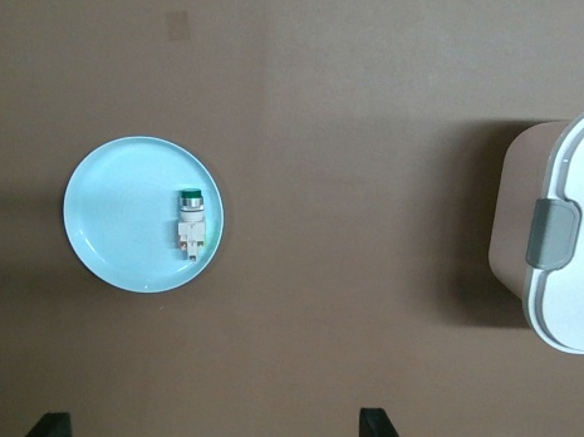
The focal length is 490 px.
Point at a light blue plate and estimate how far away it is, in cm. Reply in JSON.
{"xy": [121, 201], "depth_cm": 57.4}
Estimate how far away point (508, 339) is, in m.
0.624
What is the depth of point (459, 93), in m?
0.550
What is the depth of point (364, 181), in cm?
57.4
